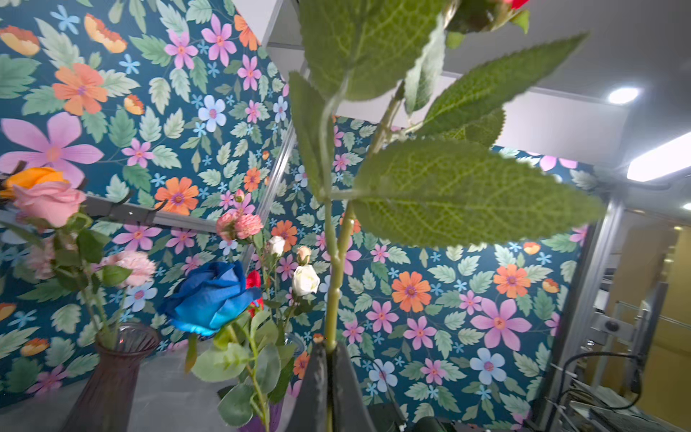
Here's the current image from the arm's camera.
> Point column 297, row 289 is it farther from camera than point column 360, row 401? Yes or no?
Yes.
> Give the depth of point column 608, row 122 relative to the camera. Give it in inches.
29.9 inches.
> Find the depth of point column 554, row 381. Give it in inches.
23.9 inches.
> Give me the depth of point column 360, row 175. Give it in inches.
3.0 inches.
> please estimate depth for point column 472, row 304
Give it in inches.
28.1 inches.
> Estimate, in the real 3D scene, the distance from point column 617, row 232 to point column 608, row 122. Give it in inches.
15.0 inches.
> If I'm looking through this camera, how far away is point column 617, row 232, in inches?
24.0 inches.
> Give an estimate of the distance between point column 360, row 401 and point column 360, row 175. Give it in inches.
2.3 inches.
